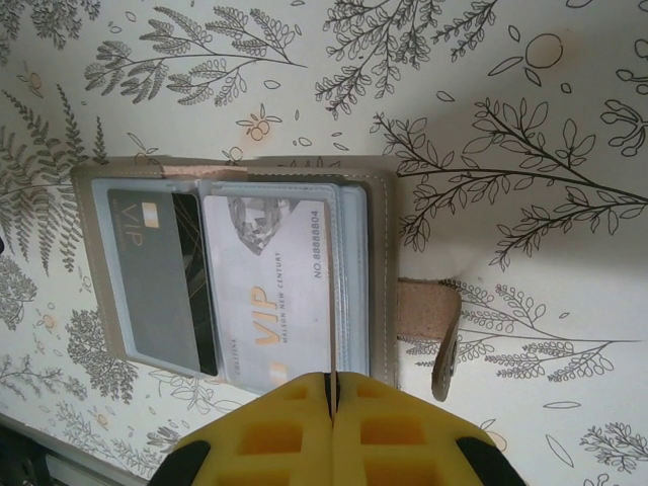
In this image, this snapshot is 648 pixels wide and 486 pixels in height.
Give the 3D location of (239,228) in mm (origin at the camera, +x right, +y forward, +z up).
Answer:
(-34, 153, 6)

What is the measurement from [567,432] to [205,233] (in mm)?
152

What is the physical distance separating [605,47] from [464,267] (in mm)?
72

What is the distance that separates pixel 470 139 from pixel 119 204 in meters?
0.15

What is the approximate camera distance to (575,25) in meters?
0.10

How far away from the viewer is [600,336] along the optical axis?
122 millimetres

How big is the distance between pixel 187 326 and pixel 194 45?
0.12 meters

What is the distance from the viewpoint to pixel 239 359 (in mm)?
174

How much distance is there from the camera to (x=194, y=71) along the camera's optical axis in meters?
0.15

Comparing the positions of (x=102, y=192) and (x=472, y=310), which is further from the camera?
(x=102, y=192)

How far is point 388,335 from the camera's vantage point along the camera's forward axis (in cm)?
14.7

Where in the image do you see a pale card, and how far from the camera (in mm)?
[268, 294], 156 mm

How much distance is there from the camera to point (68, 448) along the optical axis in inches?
11.22

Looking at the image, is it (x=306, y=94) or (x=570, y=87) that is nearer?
(x=570, y=87)

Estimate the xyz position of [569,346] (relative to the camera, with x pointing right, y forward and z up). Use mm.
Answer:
(78, 126, -34)

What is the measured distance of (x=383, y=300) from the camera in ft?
0.47

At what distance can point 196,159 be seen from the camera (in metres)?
0.17

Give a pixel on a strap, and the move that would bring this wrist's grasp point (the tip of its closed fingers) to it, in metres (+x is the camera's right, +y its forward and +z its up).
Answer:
[430,324], offset (0.036, 0.048, 0.006)

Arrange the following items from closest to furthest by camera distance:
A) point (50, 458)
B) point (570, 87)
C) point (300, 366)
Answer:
point (570, 87)
point (300, 366)
point (50, 458)
